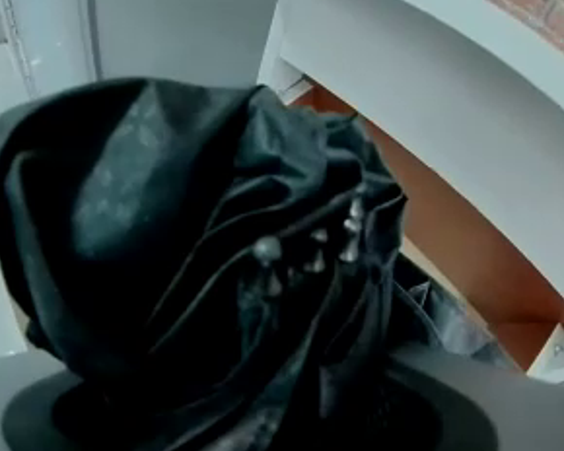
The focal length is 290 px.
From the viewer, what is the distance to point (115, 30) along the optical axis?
37.9 cm

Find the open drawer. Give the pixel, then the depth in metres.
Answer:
(483,275), 0.242 metres

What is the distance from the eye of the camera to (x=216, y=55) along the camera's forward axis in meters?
0.626

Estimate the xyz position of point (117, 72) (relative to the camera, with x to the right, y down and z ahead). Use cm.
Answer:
(-30.0, -27.7, 44.6)

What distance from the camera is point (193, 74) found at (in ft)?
2.012

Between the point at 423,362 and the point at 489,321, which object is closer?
the point at 423,362

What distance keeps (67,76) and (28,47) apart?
365 millimetres

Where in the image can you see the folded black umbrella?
(191, 265)

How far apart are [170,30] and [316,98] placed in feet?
1.402

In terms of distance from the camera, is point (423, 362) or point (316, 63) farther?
point (316, 63)

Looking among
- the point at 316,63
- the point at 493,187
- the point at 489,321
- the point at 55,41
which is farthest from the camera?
the point at 55,41

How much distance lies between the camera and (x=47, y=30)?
349 mm

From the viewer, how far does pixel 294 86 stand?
0.758 ft

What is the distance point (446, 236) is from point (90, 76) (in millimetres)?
566

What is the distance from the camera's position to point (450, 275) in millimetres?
274

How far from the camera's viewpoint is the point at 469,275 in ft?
0.835

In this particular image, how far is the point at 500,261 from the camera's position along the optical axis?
0.720 feet

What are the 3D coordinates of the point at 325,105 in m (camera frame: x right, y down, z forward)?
(0.039, -0.102, 0.240)

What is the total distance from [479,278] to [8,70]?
1.746 meters
